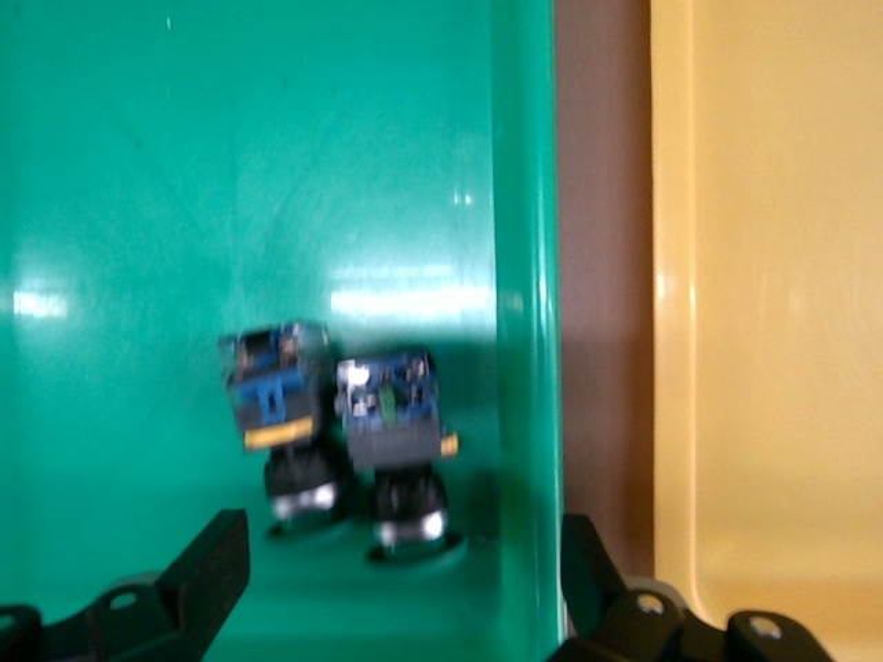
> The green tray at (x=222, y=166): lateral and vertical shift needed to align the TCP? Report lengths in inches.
3.1 in to the left and 4.8 in up, then it's aligned.
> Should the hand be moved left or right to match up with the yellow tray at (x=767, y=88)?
Right!
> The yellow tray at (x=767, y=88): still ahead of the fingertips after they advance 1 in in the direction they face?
yes
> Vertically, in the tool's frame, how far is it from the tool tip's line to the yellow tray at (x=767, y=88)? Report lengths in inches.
That's 5.9 in up, gripper frame.
